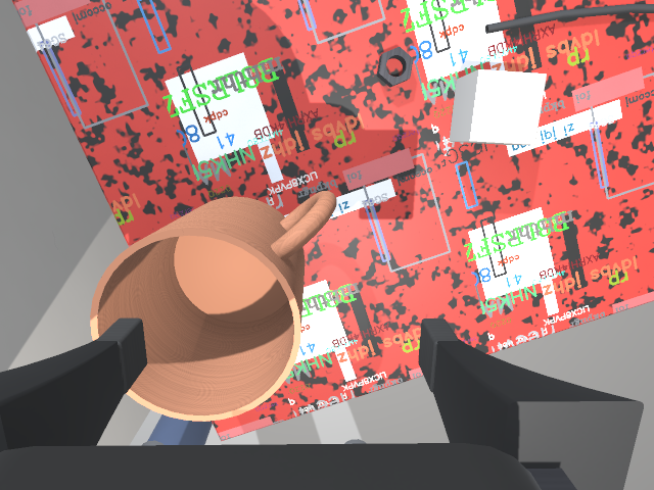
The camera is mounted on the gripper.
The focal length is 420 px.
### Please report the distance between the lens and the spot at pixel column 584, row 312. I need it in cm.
about 30.7 centimeters

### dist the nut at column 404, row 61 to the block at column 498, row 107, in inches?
about 2.5 inches

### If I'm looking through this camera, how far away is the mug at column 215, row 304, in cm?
about 29.1 centimeters

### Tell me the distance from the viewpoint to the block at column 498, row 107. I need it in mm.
about 234 millimeters

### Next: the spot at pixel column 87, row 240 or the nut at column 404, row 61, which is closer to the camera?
the nut at column 404, row 61

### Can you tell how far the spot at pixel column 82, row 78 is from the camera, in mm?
about 258 millimeters

